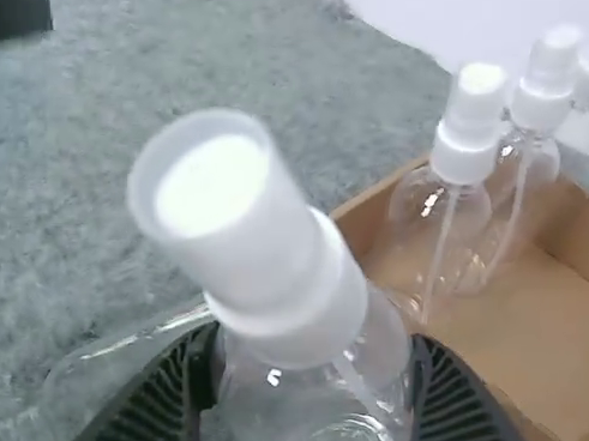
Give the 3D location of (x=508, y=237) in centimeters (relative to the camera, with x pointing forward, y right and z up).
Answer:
(30.7, 12.3, -1.0)

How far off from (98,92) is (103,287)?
0.572 feet

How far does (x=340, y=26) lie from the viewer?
0.529 meters

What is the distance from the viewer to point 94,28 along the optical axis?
45.4cm

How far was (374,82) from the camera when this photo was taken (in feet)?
1.524

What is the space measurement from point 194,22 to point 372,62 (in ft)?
0.531

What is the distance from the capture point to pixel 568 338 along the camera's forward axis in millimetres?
293

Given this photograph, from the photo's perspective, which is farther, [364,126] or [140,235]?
[364,126]

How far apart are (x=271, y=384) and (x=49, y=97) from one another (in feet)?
1.081

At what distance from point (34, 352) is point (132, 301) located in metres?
0.047

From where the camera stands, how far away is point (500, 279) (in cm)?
31.7

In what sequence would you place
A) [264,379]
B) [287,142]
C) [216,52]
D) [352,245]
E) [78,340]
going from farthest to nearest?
[216,52] → [287,142] → [352,245] → [78,340] → [264,379]

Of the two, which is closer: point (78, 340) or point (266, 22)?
point (78, 340)

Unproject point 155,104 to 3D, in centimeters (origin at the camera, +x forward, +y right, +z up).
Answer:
(39.0, -9.8, 8.2)

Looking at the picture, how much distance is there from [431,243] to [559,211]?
138 mm

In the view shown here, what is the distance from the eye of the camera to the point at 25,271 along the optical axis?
276 mm

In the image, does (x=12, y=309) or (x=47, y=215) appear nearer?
(x=12, y=309)

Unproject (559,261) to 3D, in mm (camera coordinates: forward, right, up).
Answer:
(334, 167, -26)

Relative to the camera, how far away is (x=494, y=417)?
0.091m

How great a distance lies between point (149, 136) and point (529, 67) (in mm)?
239

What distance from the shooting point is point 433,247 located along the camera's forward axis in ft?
0.760

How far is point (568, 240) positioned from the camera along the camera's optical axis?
0.324 metres

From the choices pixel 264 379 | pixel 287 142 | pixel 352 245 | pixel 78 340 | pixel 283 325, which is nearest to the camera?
pixel 283 325
